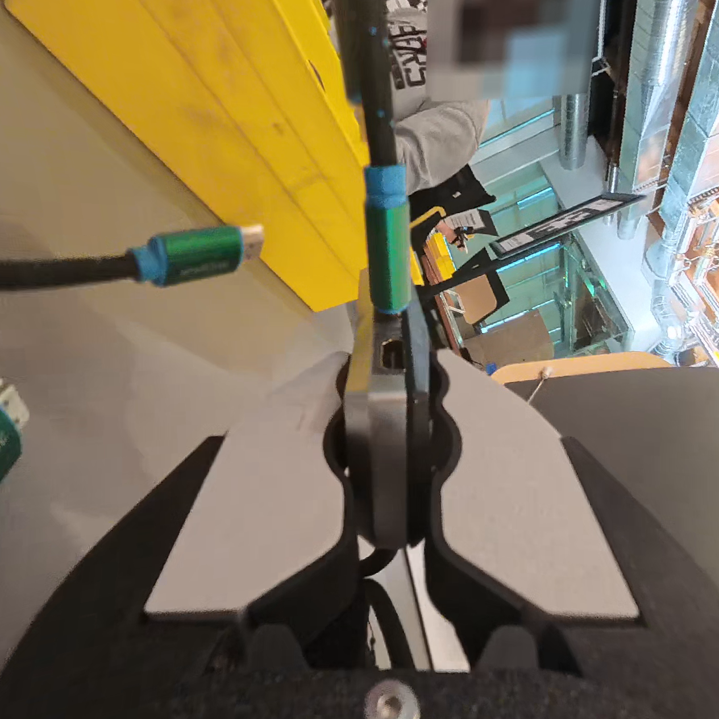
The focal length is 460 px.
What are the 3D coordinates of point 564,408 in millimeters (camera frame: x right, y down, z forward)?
(192, 47, 410)

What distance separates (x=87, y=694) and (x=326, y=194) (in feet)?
0.962

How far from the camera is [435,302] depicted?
8.873ft

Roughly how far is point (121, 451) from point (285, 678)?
5.62 inches

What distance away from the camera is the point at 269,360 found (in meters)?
0.310

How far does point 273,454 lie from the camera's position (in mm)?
89

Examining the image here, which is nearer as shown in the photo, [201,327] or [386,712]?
[386,712]

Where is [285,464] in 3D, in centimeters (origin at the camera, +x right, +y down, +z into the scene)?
(-1.4, 2.0, 8.6)

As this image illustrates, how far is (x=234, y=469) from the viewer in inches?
3.37

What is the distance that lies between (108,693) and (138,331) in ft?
0.566

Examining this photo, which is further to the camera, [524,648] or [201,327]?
[201,327]

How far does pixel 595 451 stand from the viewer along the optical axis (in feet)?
1.278

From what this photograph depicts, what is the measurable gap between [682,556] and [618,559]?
10 mm

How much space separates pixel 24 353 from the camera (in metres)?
0.153

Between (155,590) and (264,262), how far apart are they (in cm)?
32.4

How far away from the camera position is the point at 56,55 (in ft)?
0.752

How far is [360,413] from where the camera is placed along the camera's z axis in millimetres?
89

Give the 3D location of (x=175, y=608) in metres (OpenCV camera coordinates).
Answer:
(-0.025, 0.034, 0.062)

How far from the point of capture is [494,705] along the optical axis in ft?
0.150

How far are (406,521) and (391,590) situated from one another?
28.7 centimetres
